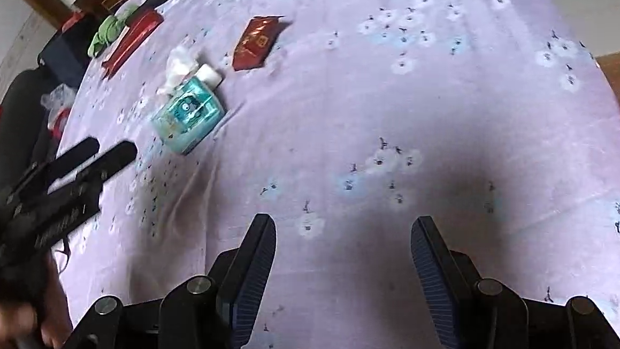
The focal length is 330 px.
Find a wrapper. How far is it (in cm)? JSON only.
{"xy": [256, 41], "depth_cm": 34.8}
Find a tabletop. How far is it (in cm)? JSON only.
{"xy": [402, 67], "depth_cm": 28.2}
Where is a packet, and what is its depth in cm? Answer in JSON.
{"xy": [188, 115], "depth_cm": 33.0}
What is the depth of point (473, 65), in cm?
25.4
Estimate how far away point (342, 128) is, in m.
0.277
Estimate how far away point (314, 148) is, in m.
0.279
